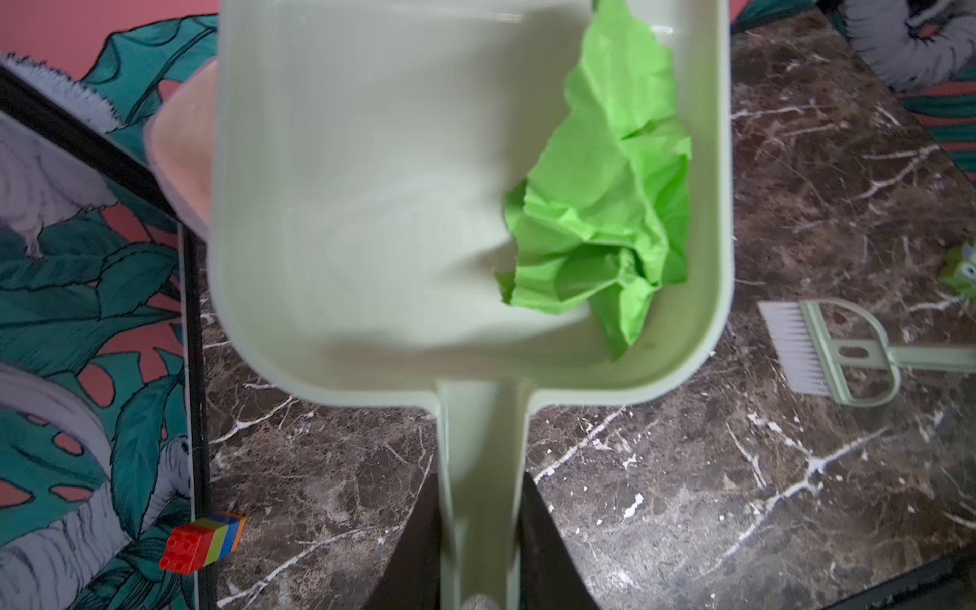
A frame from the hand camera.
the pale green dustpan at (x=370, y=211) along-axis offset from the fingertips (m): 0.04
